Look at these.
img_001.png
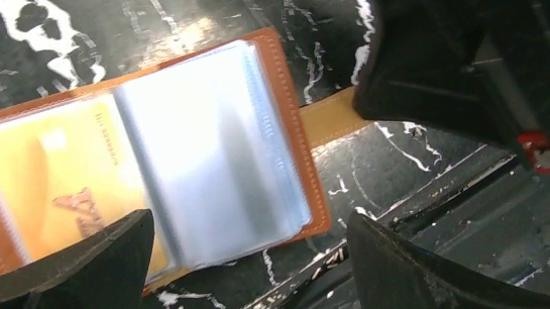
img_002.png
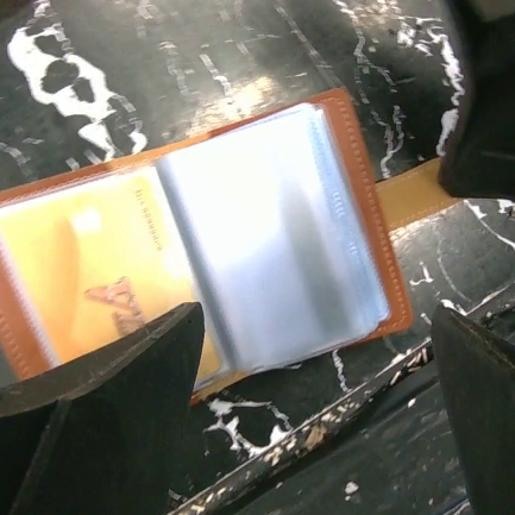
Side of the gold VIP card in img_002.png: left.
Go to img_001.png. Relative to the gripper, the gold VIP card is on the left.
